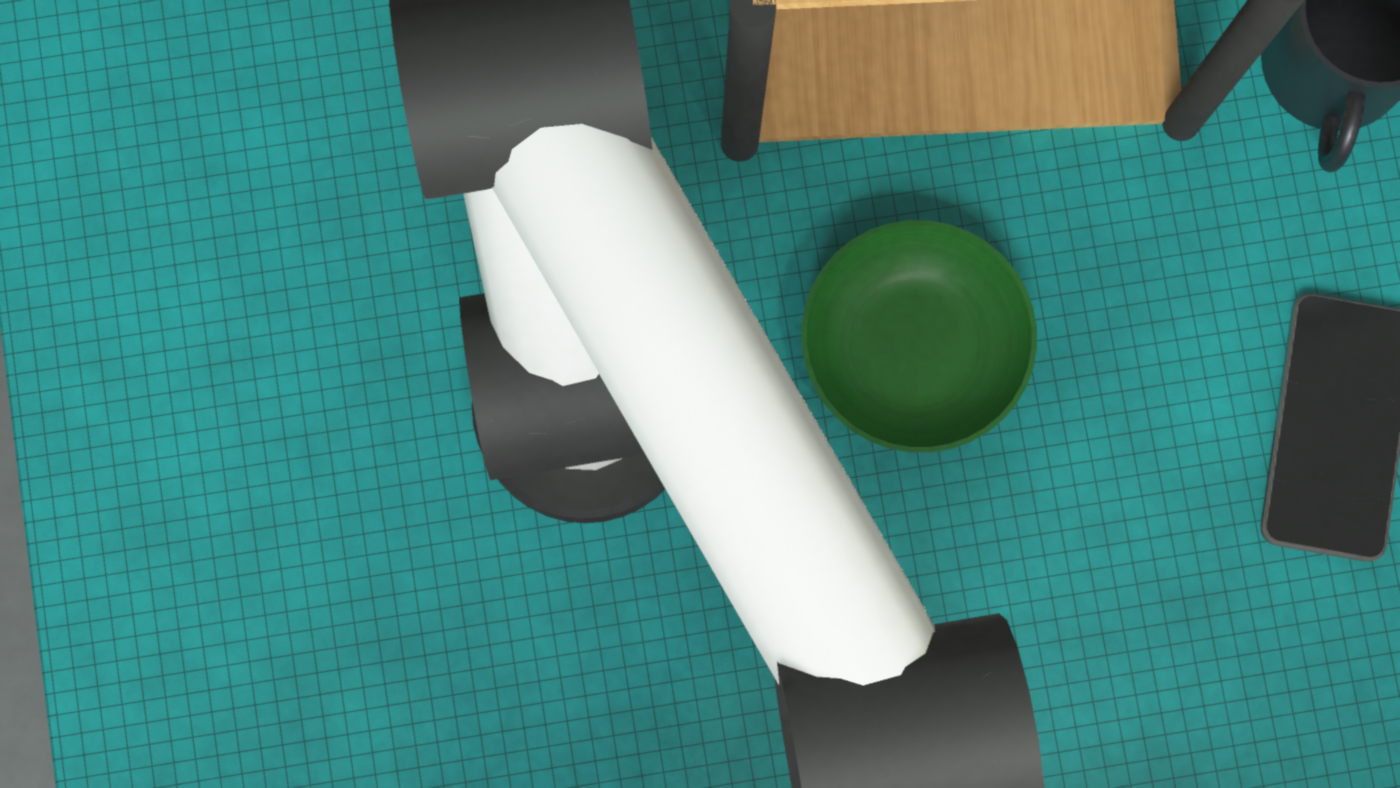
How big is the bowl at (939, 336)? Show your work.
Actual size ≈ 12.8 cm
Opposite edges: (801, 336), (1036, 336)
Apparent size = 1036 − 801 = 235 px
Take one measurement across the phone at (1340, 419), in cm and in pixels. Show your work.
Actual size ≈ 14.2 cm
Opposite edges: (1321, 553), (1357, 301)
Apparent size = √((1357 − 1321)² + (553 − 301)²) = 255 px
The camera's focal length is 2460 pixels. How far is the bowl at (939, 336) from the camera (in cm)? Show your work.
Distance from the camera = focal length × actual size ÷ apparent size = 2460 × 12.8 ÷ 235 = 134.0 cm
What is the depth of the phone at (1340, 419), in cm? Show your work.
Distance from the camera = focal length × actual size ÷ apparent size = 2460 × 14.2 ÷ 255 = 137.0 cm
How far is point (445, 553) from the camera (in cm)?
134.7
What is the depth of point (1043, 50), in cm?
138.7
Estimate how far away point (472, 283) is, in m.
1.371
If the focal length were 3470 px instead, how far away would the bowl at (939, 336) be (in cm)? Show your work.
Distance from the camera = focal length × actual size ÷ apparent size = 3470 × 12.8 ÷ 235 = 189.0 cm
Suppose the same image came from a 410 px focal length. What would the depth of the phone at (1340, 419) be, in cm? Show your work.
Distance from the camera = focal length × actual size ÷ apparent size = 410 × 14.2 ÷ 255 = 22.8 cm
